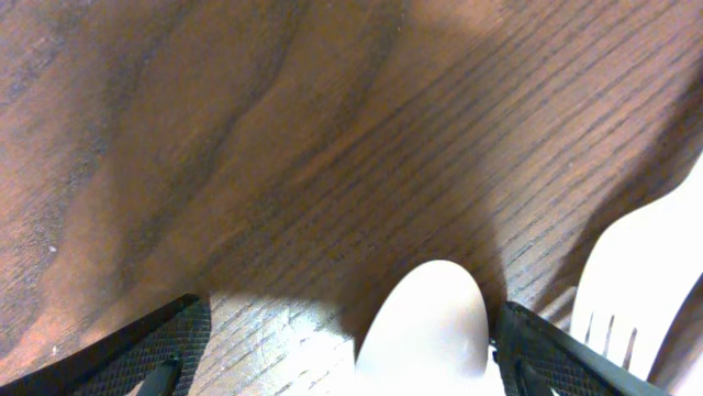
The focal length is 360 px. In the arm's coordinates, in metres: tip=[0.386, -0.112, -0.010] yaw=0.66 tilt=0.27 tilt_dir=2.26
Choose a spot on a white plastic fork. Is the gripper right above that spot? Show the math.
White plastic fork: at (643, 270)
Where the gripper would land: (347, 322)
Gap right in the picture ≈ 0.074 m
Gap up in the picture ≈ 0.017 m
Picture right, in the arm's axes = (cos(yaw), sin(yaw)) = (cos(0.66), sin(0.66)) = (0.790, 0.613)
Picture up, in the arm's axes = (-sin(yaw), cos(yaw)) = (-0.613, 0.790)
Move = gap right * picture right + gap up * picture up = 0.074 * (0.790, 0.613) + 0.017 * (-0.613, 0.790) = (0.048, 0.059) m
New position = tip + move = (0.386, -0.112) + (0.048, 0.059) = (0.434, -0.053) m
Length of the move = sqrt(0.048^2 + 0.059^2) = 0.076 m
Lined up (within 0.02 m)? 0.076 >= 0.02, so no
